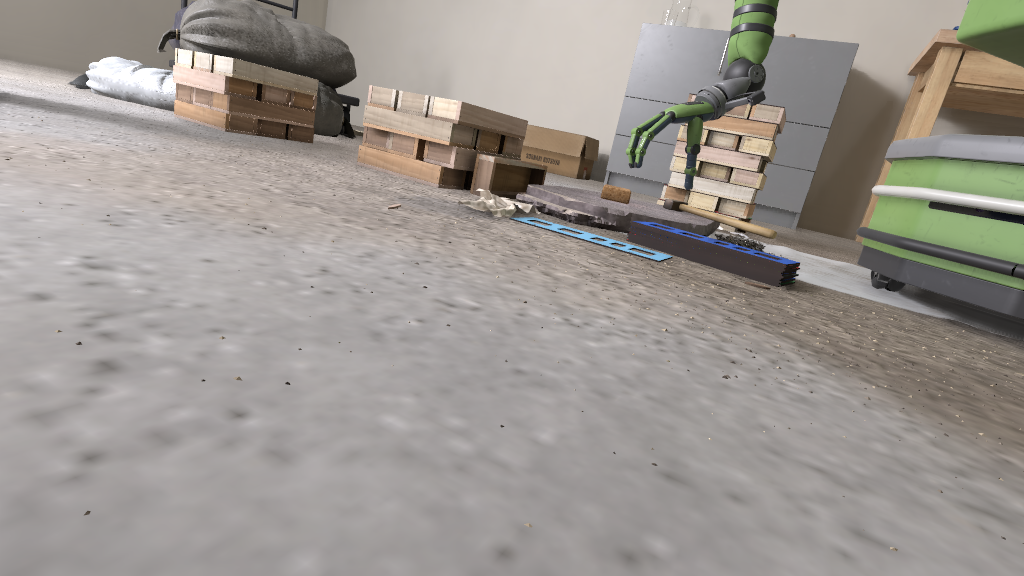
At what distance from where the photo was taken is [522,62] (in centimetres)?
357.9

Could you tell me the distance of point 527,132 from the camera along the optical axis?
313.3cm

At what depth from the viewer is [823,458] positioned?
0.262 meters

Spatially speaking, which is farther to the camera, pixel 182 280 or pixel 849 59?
pixel 849 59

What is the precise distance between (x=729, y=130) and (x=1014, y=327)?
35.18 inches

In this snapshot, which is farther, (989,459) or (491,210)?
(491,210)

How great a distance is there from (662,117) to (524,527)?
963 mm

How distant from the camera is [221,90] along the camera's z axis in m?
1.302

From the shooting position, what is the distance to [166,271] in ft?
1.055

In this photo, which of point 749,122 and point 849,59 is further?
point 849,59

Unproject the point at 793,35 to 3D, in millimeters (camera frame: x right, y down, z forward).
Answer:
(1417, -1271, 2716)

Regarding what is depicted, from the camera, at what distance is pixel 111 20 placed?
3.067 meters

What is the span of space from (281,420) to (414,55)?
4199 mm

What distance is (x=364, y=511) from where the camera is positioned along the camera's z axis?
0.163m

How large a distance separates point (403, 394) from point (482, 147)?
3.217 feet

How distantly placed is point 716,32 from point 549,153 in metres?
1.031

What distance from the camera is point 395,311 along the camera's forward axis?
1.106ft

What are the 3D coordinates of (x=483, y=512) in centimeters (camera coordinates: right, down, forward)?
(-0.9, 7.2, 17.3)

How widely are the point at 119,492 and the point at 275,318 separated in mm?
145

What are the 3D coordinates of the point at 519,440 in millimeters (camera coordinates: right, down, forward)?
(3, 62, 220)

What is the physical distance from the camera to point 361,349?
0.896 ft

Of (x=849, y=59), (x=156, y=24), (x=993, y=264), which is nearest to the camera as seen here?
(x=993, y=264)

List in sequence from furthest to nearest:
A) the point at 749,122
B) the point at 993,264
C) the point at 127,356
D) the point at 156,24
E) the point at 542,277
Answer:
1. the point at 156,24
2. the point at 749,122
3. the point at 993,264
4. the point at 542,277
5. the point at 127,356
